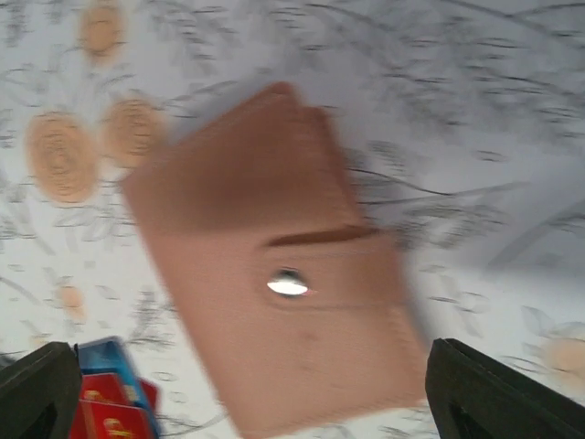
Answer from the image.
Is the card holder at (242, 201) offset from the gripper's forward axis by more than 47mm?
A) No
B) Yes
A
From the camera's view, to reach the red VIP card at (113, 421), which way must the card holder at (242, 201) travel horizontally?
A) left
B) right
A
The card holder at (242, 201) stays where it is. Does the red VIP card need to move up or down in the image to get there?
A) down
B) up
B
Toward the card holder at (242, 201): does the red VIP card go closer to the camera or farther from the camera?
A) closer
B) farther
A
